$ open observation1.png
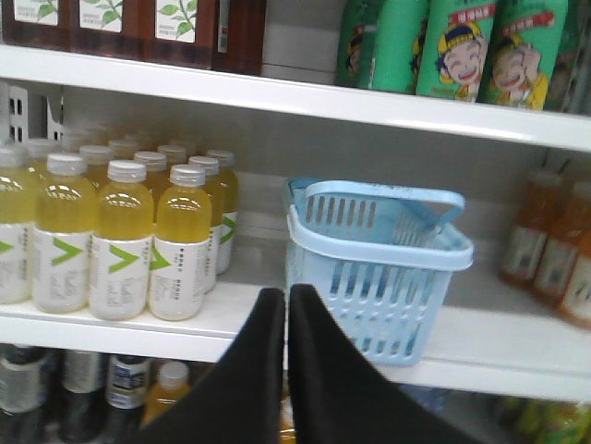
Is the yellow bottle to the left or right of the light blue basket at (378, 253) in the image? left
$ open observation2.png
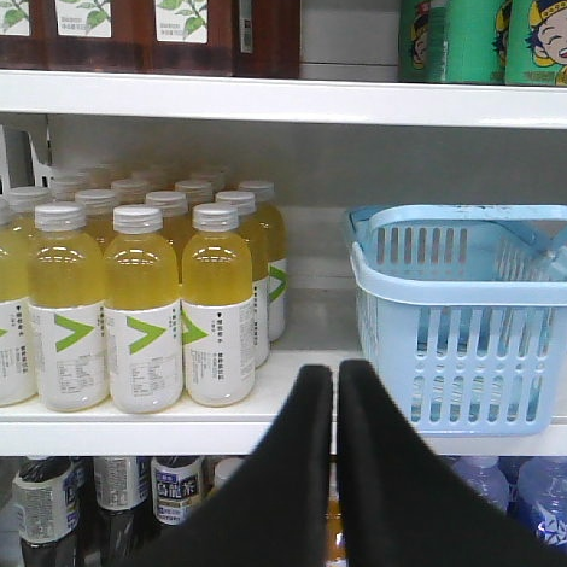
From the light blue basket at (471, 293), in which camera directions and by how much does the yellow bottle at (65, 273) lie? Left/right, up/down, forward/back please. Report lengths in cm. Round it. 33 to the left, 1 up and 6 forward
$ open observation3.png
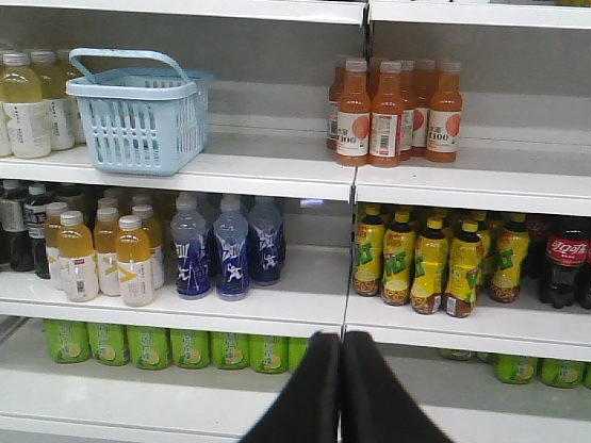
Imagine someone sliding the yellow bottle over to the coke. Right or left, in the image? right
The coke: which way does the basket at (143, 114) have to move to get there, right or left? right
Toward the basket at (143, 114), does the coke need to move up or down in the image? up
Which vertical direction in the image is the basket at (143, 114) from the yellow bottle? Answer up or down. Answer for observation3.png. up
